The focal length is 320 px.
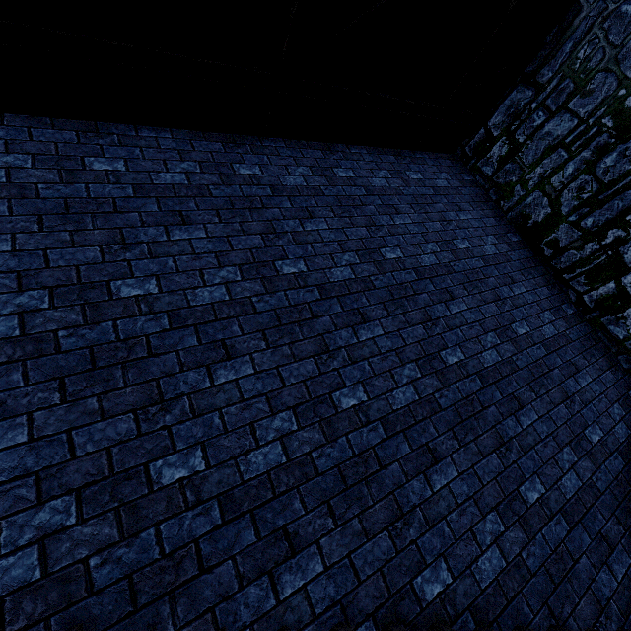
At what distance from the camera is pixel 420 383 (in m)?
3.30

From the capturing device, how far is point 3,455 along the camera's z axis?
1897 mm

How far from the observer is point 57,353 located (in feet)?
7.39

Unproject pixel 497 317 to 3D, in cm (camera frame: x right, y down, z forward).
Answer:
(249, 3, 432)

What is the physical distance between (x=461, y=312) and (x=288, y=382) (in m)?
2.60

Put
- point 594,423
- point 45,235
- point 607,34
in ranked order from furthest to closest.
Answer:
1. point 607,34
2. point 594,423
3. point 45,235

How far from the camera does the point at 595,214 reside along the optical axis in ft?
15.9

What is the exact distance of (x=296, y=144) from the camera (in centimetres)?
457

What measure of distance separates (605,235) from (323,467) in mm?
5451

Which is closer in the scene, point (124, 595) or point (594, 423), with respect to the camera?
point (124, 595)

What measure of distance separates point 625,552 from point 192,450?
14.4 ft

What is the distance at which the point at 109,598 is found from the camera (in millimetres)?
1776

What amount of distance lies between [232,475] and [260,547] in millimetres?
497

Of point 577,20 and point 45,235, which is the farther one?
point 577,20

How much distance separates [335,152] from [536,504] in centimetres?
506

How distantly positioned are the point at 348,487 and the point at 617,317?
5130 millimetres

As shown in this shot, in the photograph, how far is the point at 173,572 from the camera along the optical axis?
1923 mm

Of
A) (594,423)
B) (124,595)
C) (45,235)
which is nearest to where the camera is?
(124,595)

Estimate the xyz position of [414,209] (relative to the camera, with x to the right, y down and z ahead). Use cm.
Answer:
(153, -164, 488)

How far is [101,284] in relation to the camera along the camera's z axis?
2596mm

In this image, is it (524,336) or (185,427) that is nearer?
(185,427)

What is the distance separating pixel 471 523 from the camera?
277cm

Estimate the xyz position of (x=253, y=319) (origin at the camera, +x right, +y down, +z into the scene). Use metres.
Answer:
(-0.58, 0.04, 2.95)
